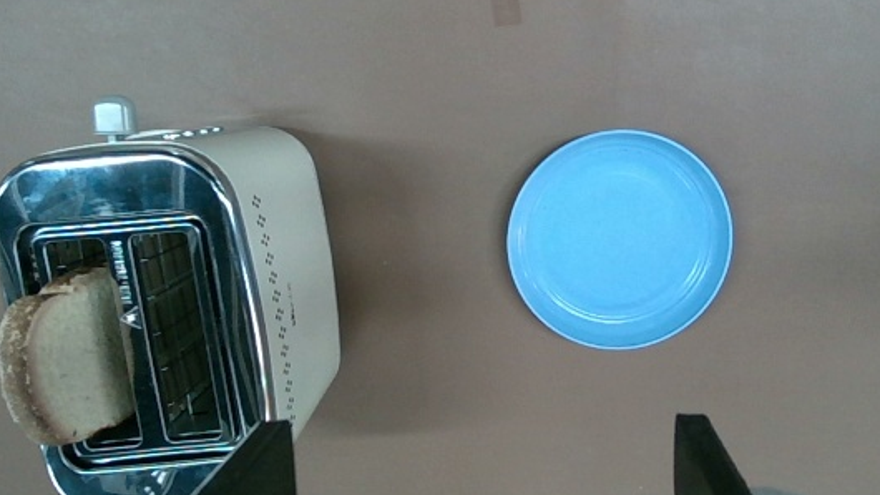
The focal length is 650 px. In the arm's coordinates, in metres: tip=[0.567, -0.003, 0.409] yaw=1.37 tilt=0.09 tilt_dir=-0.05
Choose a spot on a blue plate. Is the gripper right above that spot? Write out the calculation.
Blue plate: pixel (618, 240)
Spot straight below the gripper: (512, 176)
Offset right in the image ≈ 0.095 m
Offset up in the image ≈ -0.058 m
Image right, in the arm's axes = (cos(yaw), sin(yaw)) = (cos(1.37), sin(1.37)) = (0.199, 0.980)
Image up, in the arm's axes = (-sin(yaw), cos(yaw)) = (-0.980, 0.199)
Move = offset right × image right + offset up × image up = 0.095 × (0.199, 0.980) + (-0.058) × (-0.980, 0.199) = (0.076, 0.082) m
Goal = tip + move = (0.567, -0.003) + (0.076, 0.082) = (0.643, 0.079) m
Length of the move = √(0.076² + 0.082²) = 0.112 m
Lined up (within 0.02 m)? 0.112 ≥ 0.02, so no
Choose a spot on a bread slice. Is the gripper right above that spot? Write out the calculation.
Bread slice: pixel (65, 362)
Spot straight below the gripper: (512, 176)
Offset right in the image ≈ -0.265 m
Offset up in the image ≈ -0.073 m
Image right, in the arm's axes = (cos(yaw), sin(yaw)) = (cos(1.37), sin(1.37)) = (0.199, 0.980)
Image up, in the arm's axes = (-sin(yaw), cos(yaw)) = (-0.980, 0.199)
Move = offset right × image right + offset up × image up = -0.265 × (0.199, 0.980) + (-0.073) × (-0.980, 0.199) = (0.019, -0.274) m
Goal = tip + move = (0.567, -0.003) + (0.019, -0.274) = (0.586, -0.277) m
Length of the move = √(0.019² + (-0.274)²) = 0.275 m
Lined up (within 0.02 m)? 0.275 ≥ 0.02, so no
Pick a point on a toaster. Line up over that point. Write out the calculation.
Toaster: pixel (201, 218)
Spot straight below the gripper: (512, 176)
Offset right in the image ≈ -0.187 m
Offset up in the image ≈ 0.008 m, ignoring height (the point only appears below the landing spot because of the viewpoint)
Image right, in the arm's axes = (cos(yaw), sin(yaw)) = (cos(1.37), sin(1.37)) = (0.199, 0.980)
Image up, in the arm's axes = (-sin(yaw), cos(yaw)) = (-0.980, 0.199)
Move = offset right × image right + offset up × image up = -0.187 × (0.199, 0.980) + 0.008 × (-0.980, 0.199) = (-0.045, -0.182) m
Goal = tip + move = (0.567, -0.003) + (-0.045, -0.182) = (0.522, -0.185) m
Length of the move = √((-0.045)² + (-0.182)²) = 0.187 m
Lined up before the move (within 0.02 m)? 0.187 ≥ 0.02, so no
